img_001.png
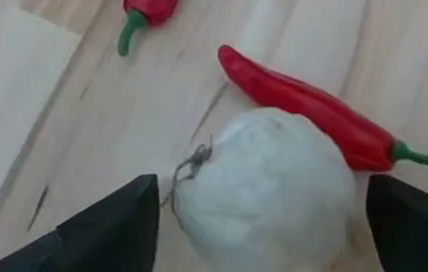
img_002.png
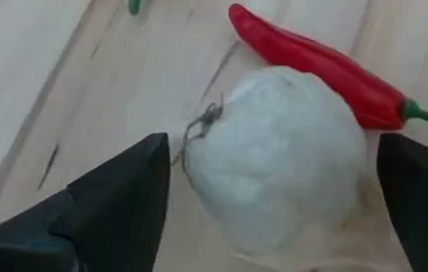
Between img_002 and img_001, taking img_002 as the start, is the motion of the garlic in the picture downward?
yes
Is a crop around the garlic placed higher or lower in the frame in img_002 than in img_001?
higher
